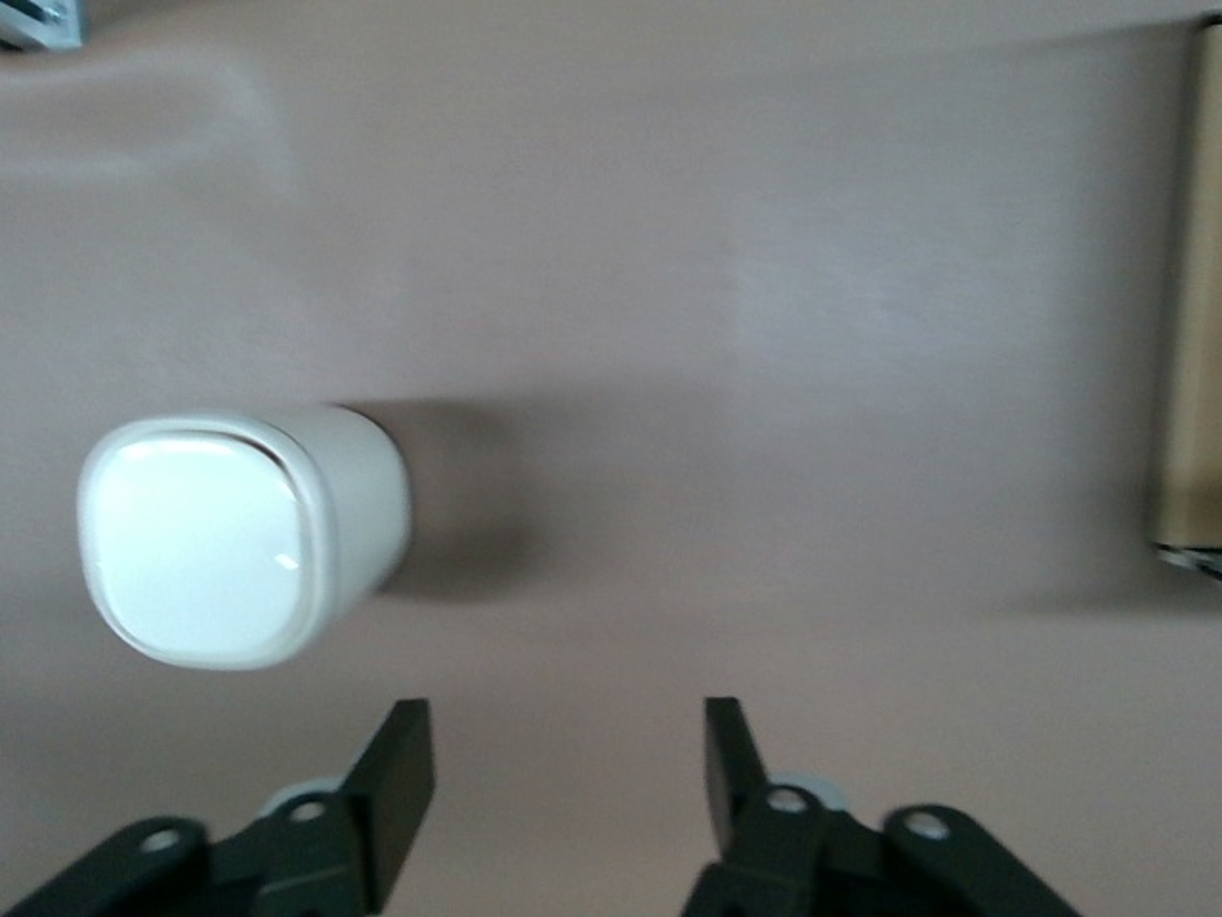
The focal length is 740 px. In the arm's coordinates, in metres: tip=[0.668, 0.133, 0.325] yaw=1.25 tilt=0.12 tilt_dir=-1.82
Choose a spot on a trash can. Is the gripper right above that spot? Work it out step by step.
Trash can: at (237, 539)
Spot straight below the gripper: (667, 471)
Error right in the image ≈ -0.203 m
Error up in the image ≈ -0.010 m
Image right, in the arm's axes = (cos(yaw), sin(yaw)) = (cos(1.25), sin(1.25)) = (0.315, 0.949)
Image up, in the arm's axes = (-sin(yaw), cos(yaw)) = (-0.949, 0.315)
Move = error right * image right + error up * image up = -0.203 * (0.315, 0.949) + (-0.010) * (-0.949, 0.315) = (-0.054, -0.196) m
Target = tip + move = (0.668, 0.133) + (-0.054, -0.196) = (0.614, -0.063) m
Length of the move = sqrt((-0.054)^2 + (-0.196)^2) = 0.203 m
Lined up (within 0.02 m)? 0.203 >= 0.02, so no
